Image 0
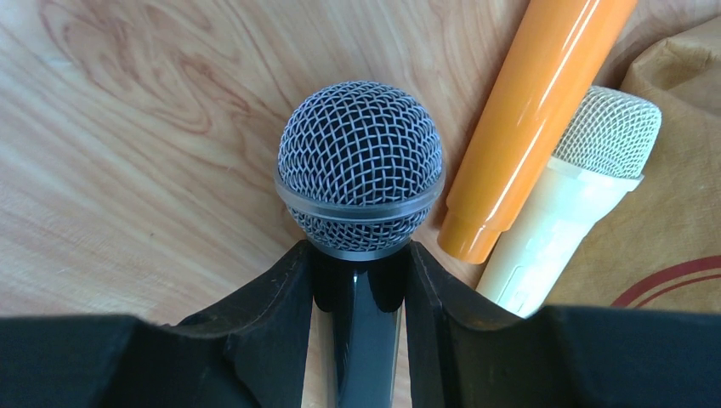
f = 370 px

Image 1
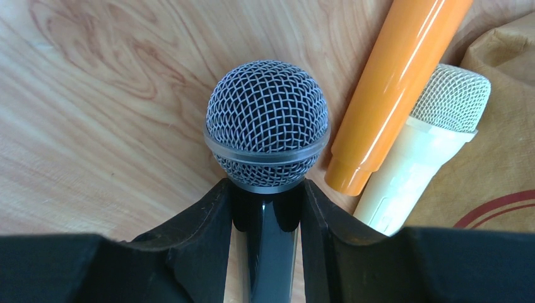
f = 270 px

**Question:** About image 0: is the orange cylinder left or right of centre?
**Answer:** Right

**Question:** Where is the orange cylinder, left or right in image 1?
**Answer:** Right

